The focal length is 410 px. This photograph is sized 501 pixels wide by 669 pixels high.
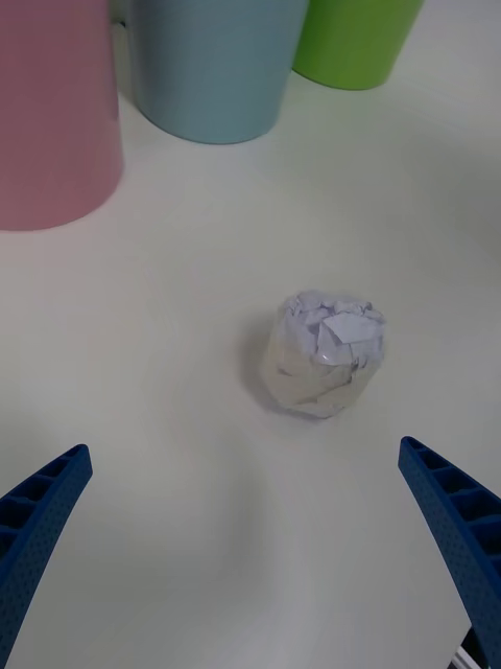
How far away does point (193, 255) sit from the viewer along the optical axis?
32.5cm

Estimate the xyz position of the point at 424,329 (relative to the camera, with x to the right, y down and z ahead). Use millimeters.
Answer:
(136, -5, 317)

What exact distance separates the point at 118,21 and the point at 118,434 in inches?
17.89

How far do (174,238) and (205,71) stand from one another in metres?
0.138

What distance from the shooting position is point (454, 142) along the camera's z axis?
453 mm

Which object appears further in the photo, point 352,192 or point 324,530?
point 352,192

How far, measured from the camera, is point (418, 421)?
0.912 feet

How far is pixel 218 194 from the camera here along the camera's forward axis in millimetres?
361

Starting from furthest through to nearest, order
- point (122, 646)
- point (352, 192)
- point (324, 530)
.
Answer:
point (352, 192) > point (324, 530) > point (122, 646)

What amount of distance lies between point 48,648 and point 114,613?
0.031 m

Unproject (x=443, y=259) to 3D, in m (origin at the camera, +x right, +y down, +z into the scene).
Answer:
(0.170, -0.067, 0.358)

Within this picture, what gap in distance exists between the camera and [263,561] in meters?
0.224

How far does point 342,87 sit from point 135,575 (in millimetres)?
510

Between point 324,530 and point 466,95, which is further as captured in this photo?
point 466,95

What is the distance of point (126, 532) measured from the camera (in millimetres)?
222

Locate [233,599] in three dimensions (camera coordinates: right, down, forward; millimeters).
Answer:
(-8, 137, 213)

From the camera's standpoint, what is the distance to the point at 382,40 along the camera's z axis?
1.403 feet

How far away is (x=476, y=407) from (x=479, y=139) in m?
0.338

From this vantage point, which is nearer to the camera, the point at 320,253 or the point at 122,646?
the point at 122,646

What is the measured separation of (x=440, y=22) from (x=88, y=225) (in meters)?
0.620

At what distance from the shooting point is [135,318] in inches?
11.45

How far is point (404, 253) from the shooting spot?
35.6 centimetres

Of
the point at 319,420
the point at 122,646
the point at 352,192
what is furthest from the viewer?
the point at 352,192
